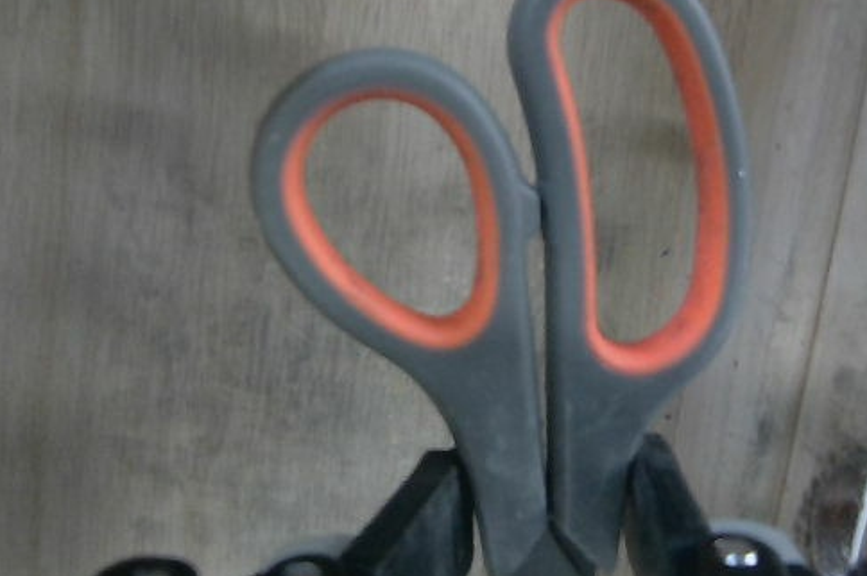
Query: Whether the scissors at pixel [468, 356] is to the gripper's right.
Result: Nope
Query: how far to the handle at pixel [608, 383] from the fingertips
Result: roughly 1.5 in
